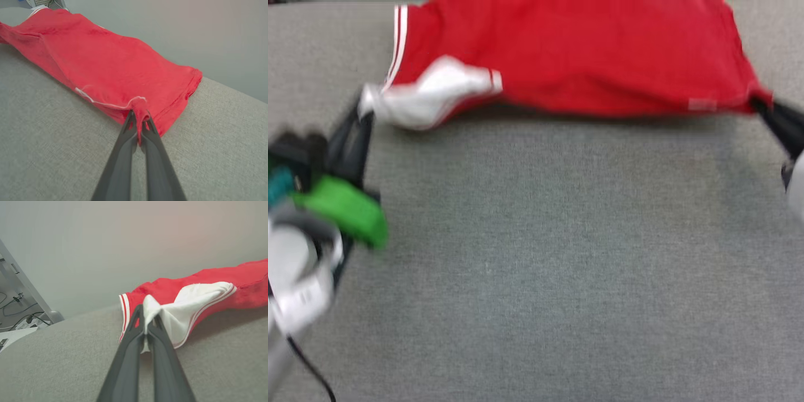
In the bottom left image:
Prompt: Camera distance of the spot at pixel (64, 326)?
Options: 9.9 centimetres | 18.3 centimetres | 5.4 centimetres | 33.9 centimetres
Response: 33.9 centimetres

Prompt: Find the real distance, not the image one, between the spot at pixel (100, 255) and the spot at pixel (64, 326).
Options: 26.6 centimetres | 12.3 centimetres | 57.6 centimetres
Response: 26.6 centimetres

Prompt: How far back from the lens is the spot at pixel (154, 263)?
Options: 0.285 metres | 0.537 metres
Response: 0.537 metres

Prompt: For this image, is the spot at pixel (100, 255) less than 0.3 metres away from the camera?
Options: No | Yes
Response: No

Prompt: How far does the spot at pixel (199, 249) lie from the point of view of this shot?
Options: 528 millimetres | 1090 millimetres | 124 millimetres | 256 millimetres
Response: 528 millimetres

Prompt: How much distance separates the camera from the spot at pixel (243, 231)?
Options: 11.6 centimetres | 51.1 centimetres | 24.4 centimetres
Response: 51.1 centimetres

